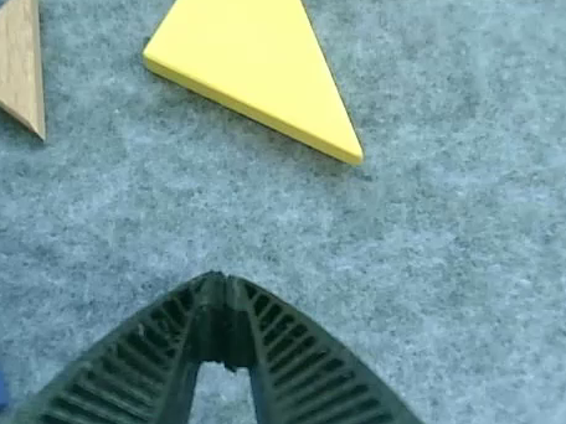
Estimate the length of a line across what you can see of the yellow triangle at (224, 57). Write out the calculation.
Physical size: about 4.4 cm
Opposite edges: (170, 80), (309, 23)
Size in the image = sqrt((309 - 170)^2 + (80 - 23)^2) = 150 px
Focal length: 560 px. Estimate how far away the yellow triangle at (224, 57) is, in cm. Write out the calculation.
Distance = focal length * physical size / size in the image = 560 * 4.4 / 150 = 16.4 cm
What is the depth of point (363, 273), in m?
0.152
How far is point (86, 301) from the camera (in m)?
0.148
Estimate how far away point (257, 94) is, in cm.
15.6
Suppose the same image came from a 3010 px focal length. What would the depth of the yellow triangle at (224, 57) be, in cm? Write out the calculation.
Distance = focal length * physical size / size in the image = 3010 * 4.4 / 150 = 88.3 cm
